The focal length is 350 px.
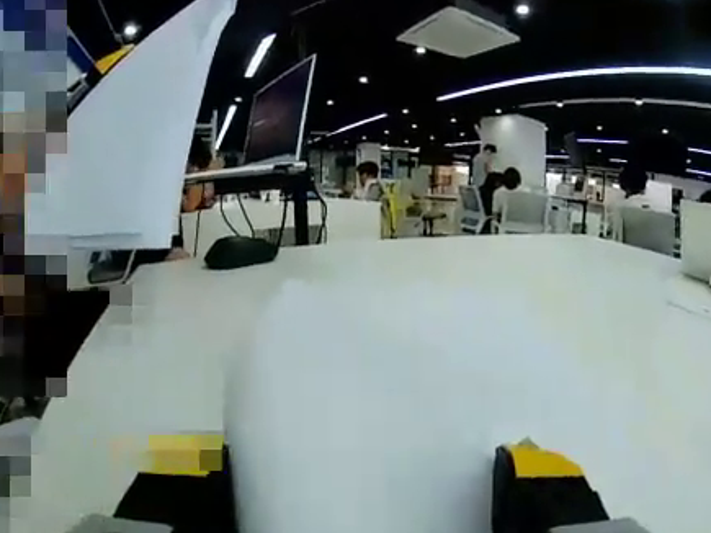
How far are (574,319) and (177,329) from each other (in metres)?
0.331

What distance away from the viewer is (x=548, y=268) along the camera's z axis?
0.442 metres

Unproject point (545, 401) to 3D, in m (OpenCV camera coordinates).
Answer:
(0.099, 0.069, 0.150)

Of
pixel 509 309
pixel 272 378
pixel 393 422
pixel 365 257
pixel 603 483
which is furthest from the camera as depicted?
pixel 365 257

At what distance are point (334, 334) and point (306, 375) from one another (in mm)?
61

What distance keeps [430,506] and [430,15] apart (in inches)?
135.62

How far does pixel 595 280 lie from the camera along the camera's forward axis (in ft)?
1.250

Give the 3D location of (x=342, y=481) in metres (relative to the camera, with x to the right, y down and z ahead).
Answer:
(-0.005, 0.077, 0.106)

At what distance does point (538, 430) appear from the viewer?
0.127 meters

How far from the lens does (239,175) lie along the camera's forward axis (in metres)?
0.599

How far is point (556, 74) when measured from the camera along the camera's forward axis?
3.374m

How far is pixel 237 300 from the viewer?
315 mm

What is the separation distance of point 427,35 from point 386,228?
2.122 metres

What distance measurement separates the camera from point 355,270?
41.8cm

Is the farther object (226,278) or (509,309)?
(226,278)

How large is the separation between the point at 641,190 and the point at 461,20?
212.5 cm

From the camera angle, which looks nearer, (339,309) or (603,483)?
(603,483)

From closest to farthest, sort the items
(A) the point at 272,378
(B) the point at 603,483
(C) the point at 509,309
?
(B) the point at 603,483, (A) the point at 272,378, (C) the point at 509,309

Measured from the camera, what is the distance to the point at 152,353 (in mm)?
204

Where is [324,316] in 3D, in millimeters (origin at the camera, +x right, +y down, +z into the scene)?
(-25, 40, 276)

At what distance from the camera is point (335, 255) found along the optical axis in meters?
0.502

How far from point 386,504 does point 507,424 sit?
0.073 meters

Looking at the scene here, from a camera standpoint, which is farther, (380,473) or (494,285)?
(494,285)
